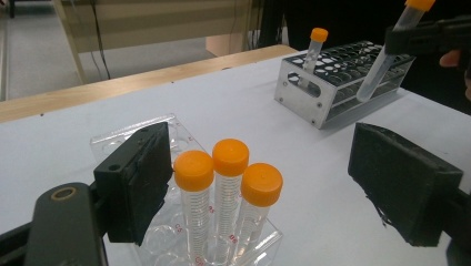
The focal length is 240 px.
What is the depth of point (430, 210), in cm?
6.5
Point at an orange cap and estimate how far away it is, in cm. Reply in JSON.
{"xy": [193, 169], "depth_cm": 12.2}
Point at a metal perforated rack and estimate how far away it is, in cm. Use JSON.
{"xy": [319, 102], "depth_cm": 34.5}
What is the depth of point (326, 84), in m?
0.327
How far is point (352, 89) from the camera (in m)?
0.357
